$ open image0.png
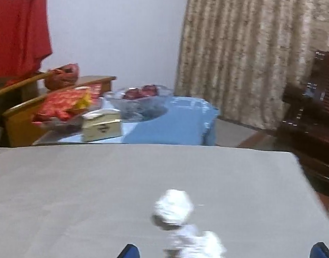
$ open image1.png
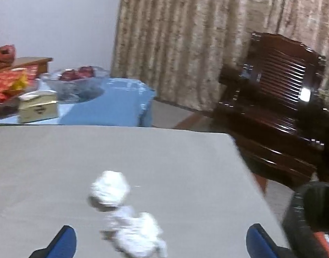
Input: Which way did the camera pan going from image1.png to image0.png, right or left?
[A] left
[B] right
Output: [A] left
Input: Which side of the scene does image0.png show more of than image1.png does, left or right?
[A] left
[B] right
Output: [A] left
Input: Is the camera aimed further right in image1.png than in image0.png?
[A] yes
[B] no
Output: [A] yes
